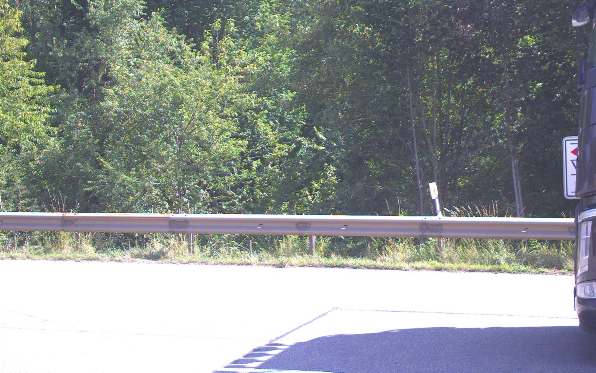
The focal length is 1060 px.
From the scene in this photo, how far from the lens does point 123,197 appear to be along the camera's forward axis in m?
23.5

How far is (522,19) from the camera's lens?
19.5 meters

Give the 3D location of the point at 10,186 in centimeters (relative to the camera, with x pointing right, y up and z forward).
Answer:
(-620, -7, 2303)

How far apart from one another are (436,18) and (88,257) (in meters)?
7.99

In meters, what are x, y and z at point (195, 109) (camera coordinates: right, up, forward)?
(-2.38, 1.71, 25.10)

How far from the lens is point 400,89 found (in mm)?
20769

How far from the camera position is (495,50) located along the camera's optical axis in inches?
892

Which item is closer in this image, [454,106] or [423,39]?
[423,39]

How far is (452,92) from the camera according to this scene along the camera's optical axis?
71.6 feet

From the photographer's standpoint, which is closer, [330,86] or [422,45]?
[422,45]

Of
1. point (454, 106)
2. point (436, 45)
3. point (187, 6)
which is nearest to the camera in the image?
point (436, 45)

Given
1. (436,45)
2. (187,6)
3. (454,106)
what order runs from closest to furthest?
(436,45)
(454,106)
(187,6)

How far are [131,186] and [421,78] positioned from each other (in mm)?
7260

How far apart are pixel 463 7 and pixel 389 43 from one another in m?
2.19

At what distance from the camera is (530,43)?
2284 cm

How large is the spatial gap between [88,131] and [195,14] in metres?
10.4

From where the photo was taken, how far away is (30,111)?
29055 millimetres

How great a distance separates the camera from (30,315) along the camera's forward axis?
10.8 m

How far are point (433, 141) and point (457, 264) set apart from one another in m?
7.29

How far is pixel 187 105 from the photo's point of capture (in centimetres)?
2458

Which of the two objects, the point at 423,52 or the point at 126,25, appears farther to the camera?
the point at 126,25

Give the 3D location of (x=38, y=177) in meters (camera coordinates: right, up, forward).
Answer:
(-6.55, 0.13, 27.02)

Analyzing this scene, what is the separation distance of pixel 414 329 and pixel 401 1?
10549 millimetres
